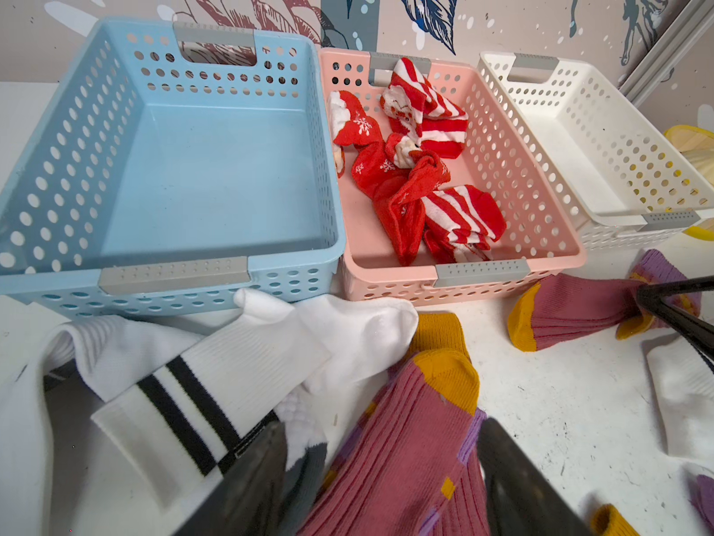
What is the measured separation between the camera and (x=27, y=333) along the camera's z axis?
0.798 feet

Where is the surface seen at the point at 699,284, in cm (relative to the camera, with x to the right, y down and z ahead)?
(24.3, 1.1, 19.5)

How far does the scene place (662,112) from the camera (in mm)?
563

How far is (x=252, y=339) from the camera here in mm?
238

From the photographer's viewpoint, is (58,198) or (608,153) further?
(608,153)

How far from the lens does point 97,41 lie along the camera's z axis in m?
0.30

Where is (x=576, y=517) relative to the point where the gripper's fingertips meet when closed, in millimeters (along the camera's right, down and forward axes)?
(37, -1, -38)

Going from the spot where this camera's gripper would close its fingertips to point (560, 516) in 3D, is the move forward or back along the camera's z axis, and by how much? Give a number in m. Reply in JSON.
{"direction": "back", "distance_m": 0.038}

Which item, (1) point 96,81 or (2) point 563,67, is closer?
(1) point 96,81

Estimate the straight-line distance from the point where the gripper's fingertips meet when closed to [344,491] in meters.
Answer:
0.14

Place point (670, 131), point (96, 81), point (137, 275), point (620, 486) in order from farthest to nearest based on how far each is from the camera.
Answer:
point (670, 131)
point (96, 81)
point (620, 486)
point (137, 275)

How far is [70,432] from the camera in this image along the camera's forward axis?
8.48 inches

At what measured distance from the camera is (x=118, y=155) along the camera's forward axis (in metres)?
0.32

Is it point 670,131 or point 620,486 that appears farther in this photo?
point 670,131

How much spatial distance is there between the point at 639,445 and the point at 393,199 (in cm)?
29.9

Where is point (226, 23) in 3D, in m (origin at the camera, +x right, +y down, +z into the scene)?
(-0.170, -0.300, 0.402)

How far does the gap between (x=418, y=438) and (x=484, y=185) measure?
28.8 cm

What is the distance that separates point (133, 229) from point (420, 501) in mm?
321

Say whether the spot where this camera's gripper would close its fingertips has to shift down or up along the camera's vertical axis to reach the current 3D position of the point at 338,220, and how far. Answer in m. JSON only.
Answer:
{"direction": "up", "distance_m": 0.081}

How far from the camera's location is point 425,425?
219 millimetres

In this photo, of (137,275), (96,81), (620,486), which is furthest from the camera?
(96,81)

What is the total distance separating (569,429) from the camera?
251 mm

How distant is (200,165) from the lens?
34.3 centimetres

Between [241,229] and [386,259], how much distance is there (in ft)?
0.49

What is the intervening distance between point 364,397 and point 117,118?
356mm

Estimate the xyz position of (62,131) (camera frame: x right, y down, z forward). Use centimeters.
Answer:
(-22.9, -10.0, 25.1)

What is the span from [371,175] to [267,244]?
0.484 ft
